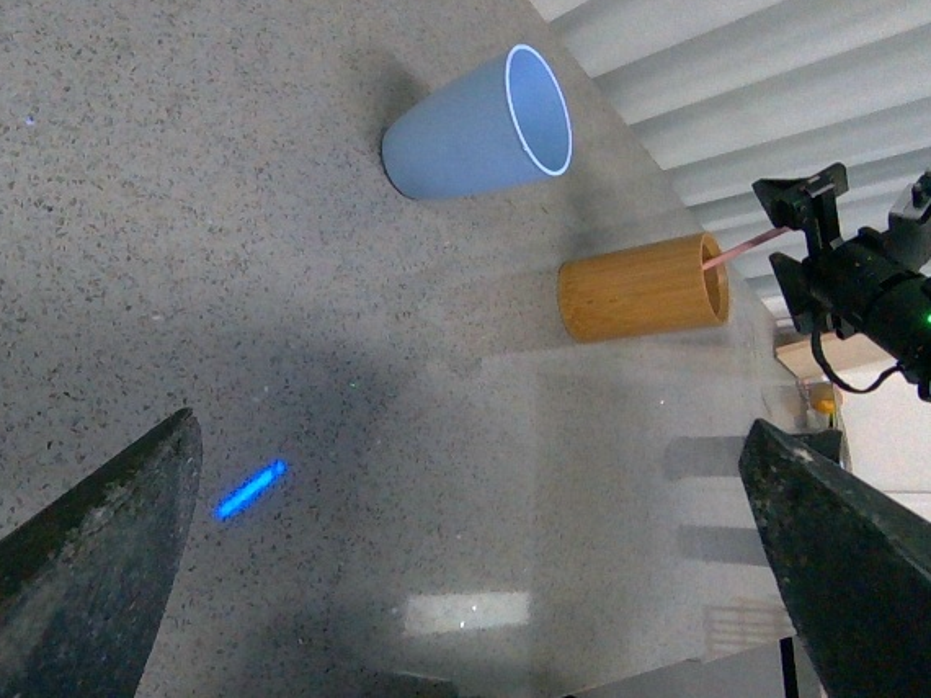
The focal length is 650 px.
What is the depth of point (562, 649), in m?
0.497
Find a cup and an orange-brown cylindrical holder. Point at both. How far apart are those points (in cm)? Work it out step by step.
Cup: pixel (494, 129), depth: about 35.9 cm
Orange-brown cylindrical holder: pixel (654, 288), depth: about 53.4 cm
Offset in the image plane: about 17.4 cm
Depth offset = 53.4 - 35.9 = 17.5 cm
Total distance = sqrt(offset in the image plane^2 + depth offset^2) = sqrt(17.4^2 + 17.5^2) = 24.7 cm
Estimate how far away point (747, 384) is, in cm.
112.2
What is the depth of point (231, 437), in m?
0.299
